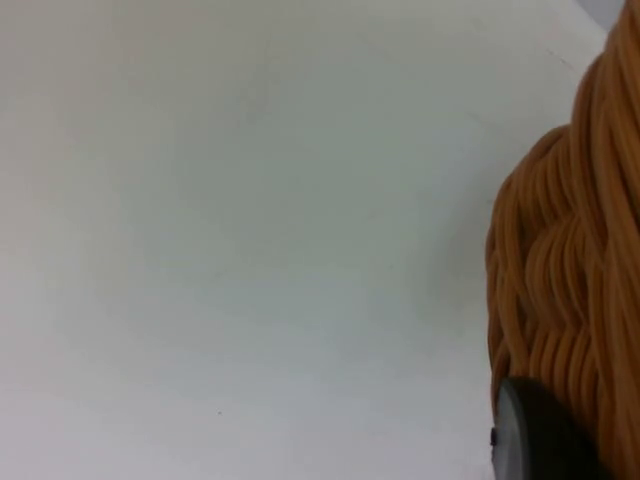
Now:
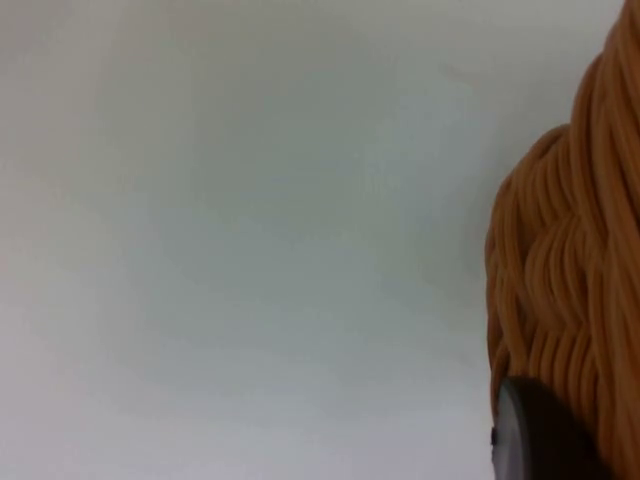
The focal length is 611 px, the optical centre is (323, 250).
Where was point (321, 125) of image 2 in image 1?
[387, 245]
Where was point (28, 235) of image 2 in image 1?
[128, 315]
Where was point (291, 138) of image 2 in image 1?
[360, 253]
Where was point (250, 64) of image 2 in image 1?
[335, 184]
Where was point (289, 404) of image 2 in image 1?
out of view
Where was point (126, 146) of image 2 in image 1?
[222, 244]
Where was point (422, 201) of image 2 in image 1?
[464, 325]
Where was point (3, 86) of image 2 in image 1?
[128, 178]
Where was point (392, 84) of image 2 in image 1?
[450, 216]
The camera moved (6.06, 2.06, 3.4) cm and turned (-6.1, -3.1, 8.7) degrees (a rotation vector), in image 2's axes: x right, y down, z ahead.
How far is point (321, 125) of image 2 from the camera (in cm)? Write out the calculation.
In image 1: (387, 245)
Lens distortion: small
Without the rotation = (387, 245) rotated by (6.1, 3.1, -8.7) degrees = (415, 167)
Disparity in x = 415 - 321 = 94 px
Pixels from centre = 415 - 323 = 92 px
Depth = (focal length × move right - pixels from centre × move ahead) / disparity = (611 × 6.06 - 92 × 3.4) / 94 = (3702.66 - 312.8) / 94 = 3389.86 / 94 = 36.1 cm
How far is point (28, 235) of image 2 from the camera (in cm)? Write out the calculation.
In image 1: (128, 315)
Lens distortion: small
Without the rotation = (128, 315) rotated by (6.1, 3.1, -8.7) degrees = (172, 275)
Disparity in x = 172 - 28 = 144 px
Pixels from centre = 172 - 323 = -151 px
Depth = (focal length × move right - pixels from centre × move ahead) / disparity = (611 × 6.06 - (-151) × 3.4) / 144 = (3702.66 - (-513.4)) / 144 = 4216.06 / 144 = 29.3 cm
